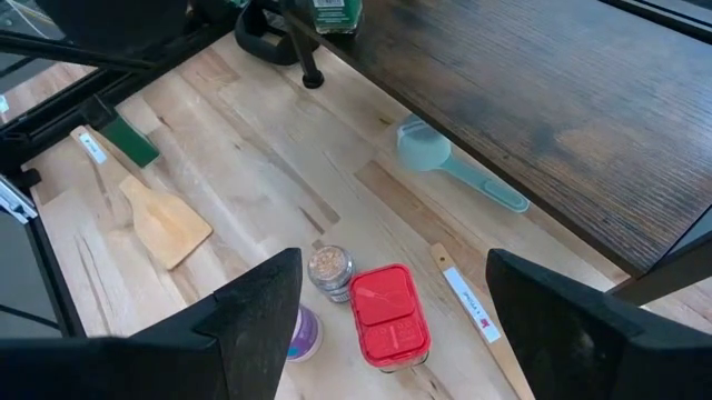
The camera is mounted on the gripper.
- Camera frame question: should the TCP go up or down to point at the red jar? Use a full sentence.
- Pointing the TCP at the red jar means moving it in the image down.
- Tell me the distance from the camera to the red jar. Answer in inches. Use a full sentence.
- The camera is separated from the red jar by 9.8 in.
